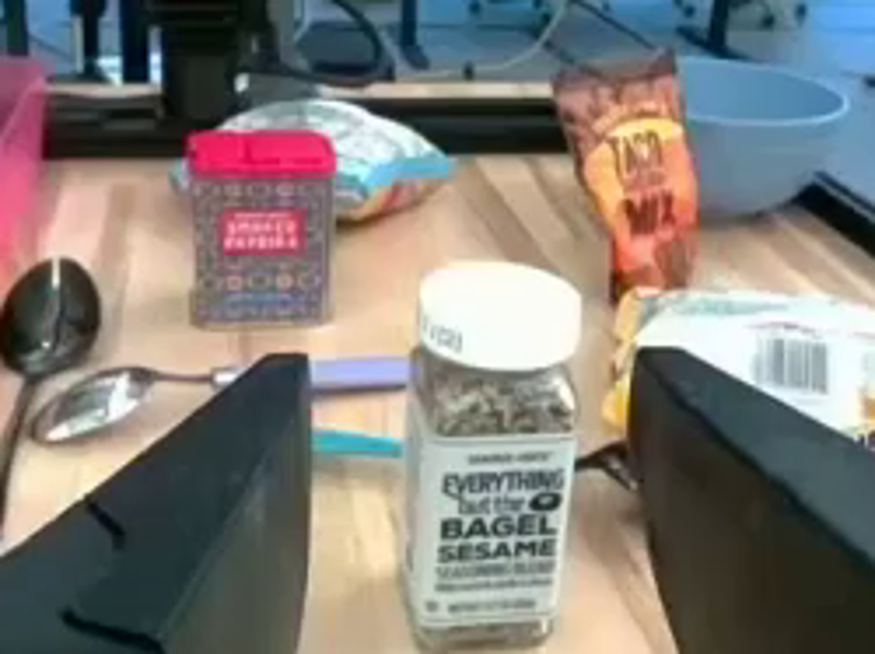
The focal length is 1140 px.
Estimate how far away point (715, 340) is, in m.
0.46
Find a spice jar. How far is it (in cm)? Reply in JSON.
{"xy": [498, 320], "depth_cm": 30.4}
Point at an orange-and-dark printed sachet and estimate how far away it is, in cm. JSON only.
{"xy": [621, 110], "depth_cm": 55.4}
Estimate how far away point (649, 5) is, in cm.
504.3
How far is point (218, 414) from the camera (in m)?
0.09
